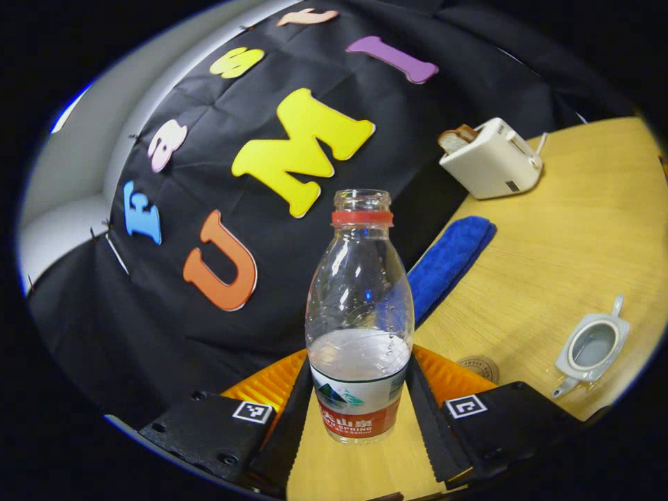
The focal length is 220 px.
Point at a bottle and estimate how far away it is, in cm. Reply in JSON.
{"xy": [359, 305], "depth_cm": 9.8}
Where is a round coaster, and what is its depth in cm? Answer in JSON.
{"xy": [481, 365], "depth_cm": 21.3}
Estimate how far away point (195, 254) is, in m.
0.574
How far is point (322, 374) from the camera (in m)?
0.100
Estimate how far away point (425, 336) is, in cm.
35.4
